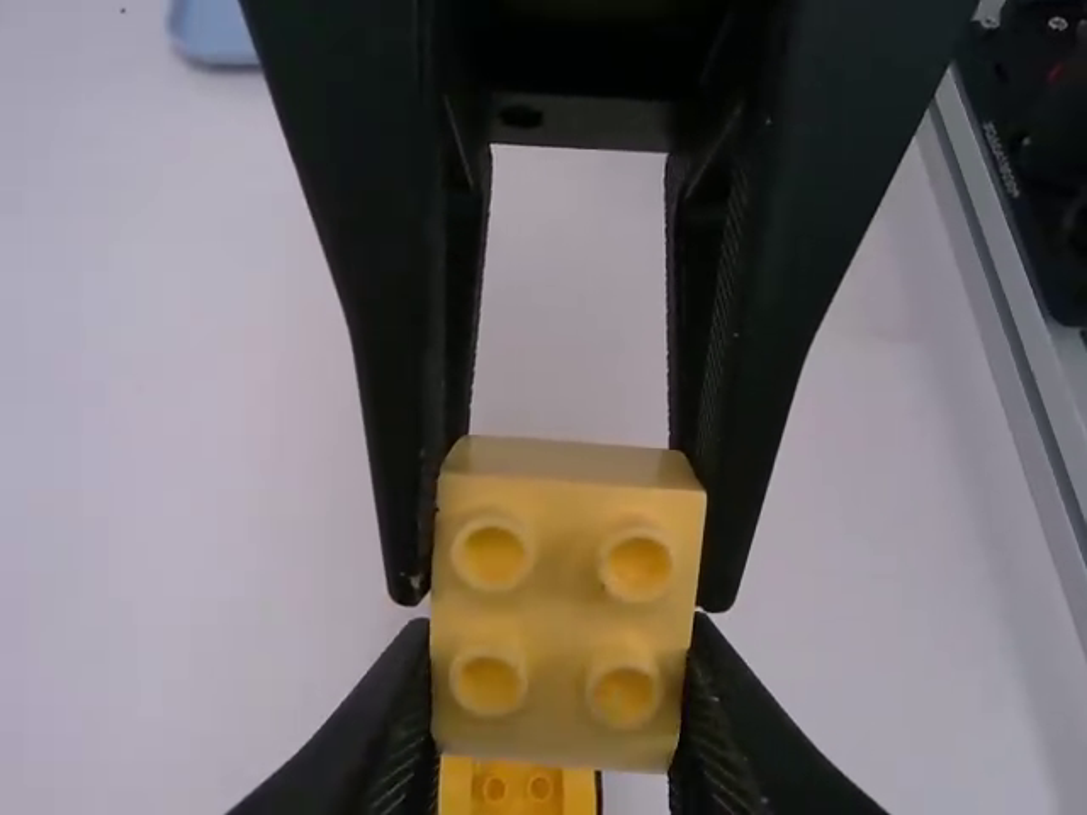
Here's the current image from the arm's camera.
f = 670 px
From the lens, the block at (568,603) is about seventy-six millimetres away.
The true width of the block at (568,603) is thirty millimetres.
